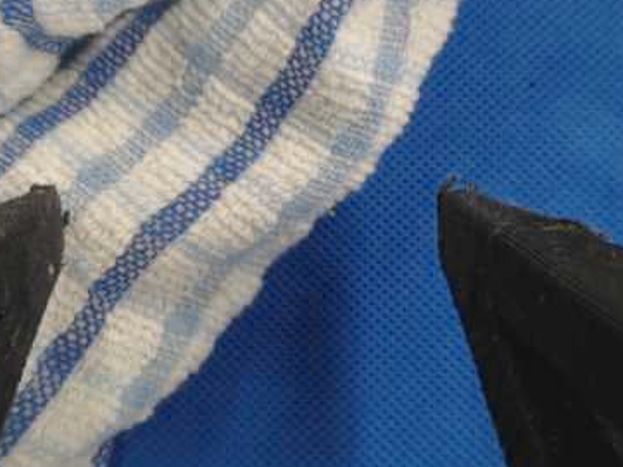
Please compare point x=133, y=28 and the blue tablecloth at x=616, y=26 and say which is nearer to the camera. point x=133, y=28
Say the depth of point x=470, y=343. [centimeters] 15.1
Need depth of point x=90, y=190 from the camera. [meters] 0.161
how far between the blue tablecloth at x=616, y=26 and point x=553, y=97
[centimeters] 1.7
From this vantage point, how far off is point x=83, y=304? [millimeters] 163
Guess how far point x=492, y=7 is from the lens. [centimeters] 19.7
